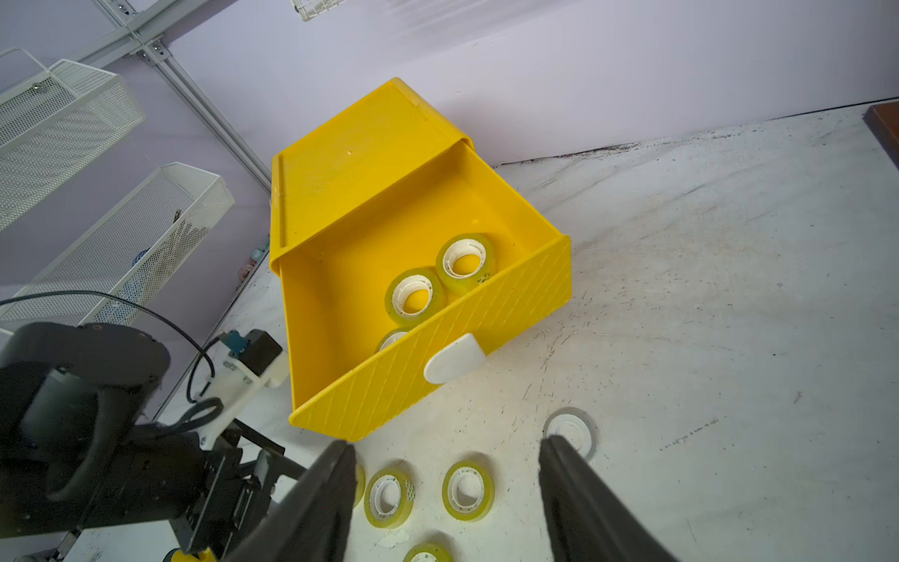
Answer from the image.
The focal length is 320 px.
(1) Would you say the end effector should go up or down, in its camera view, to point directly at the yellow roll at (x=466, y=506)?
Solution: Move the hand down.
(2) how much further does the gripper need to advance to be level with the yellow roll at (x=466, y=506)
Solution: 0.114 m along the approach axis.
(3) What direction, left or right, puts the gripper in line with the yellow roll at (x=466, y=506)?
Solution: Should be right.
